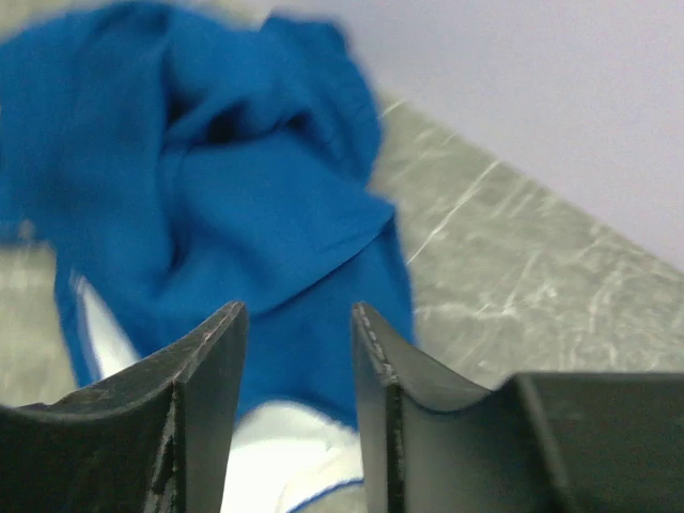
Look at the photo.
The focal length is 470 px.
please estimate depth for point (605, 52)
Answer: 47 cm.
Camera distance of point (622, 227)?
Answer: 64 cm.
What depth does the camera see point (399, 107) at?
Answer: 61 cm.
